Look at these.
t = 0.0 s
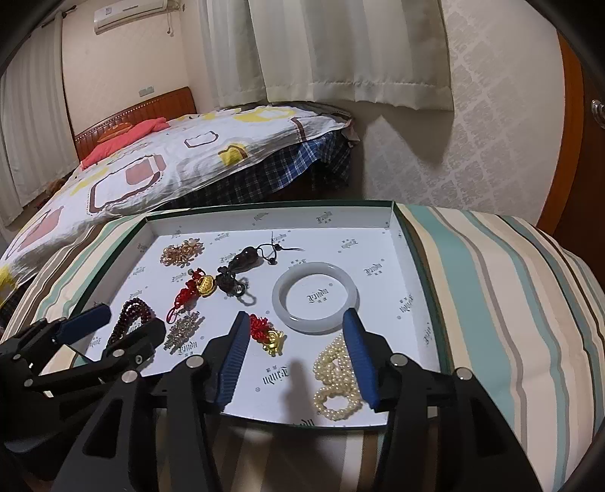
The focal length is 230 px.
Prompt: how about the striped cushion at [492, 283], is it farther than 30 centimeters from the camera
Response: No

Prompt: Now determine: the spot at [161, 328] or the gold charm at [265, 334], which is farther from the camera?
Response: gold charm at [265, 334]

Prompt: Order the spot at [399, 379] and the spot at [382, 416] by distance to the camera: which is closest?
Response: spot at [399, 379]

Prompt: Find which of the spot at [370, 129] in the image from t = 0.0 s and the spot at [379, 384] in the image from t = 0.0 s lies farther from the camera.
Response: spot at [370, 129] in the image from t = 0.0 s

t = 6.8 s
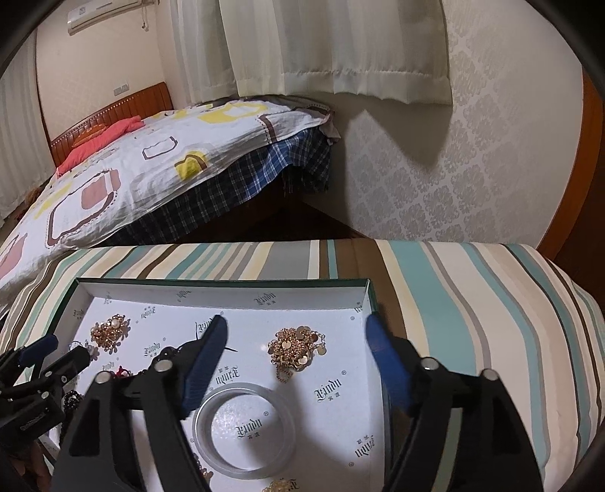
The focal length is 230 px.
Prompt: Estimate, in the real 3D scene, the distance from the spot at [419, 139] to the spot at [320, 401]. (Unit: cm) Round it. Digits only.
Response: 61

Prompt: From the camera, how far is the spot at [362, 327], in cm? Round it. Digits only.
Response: 16

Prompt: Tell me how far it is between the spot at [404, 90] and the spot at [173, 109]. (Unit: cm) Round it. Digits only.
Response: 240

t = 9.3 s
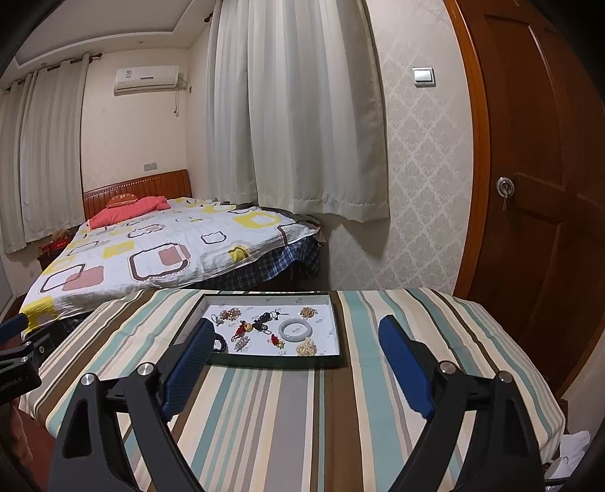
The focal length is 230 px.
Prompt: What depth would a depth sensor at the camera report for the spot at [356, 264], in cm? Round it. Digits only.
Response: 109

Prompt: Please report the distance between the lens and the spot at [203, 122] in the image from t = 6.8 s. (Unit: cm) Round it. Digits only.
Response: 62

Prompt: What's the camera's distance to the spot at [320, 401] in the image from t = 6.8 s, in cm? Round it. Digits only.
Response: 13

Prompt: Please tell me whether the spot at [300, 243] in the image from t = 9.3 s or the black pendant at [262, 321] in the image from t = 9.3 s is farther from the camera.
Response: spot at [300, 243] in the image from t = 9.3 s

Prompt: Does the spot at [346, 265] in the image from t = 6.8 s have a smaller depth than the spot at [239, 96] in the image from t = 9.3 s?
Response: Yes

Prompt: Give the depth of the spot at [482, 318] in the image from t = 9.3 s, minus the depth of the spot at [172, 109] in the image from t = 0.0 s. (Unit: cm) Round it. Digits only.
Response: -137

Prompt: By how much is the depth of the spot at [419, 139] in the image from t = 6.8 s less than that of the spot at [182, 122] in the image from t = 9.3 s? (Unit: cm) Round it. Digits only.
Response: 181

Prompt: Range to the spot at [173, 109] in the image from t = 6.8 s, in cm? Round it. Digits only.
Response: 178

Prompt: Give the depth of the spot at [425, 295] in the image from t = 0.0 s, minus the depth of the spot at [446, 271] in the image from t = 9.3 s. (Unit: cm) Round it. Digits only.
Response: -61

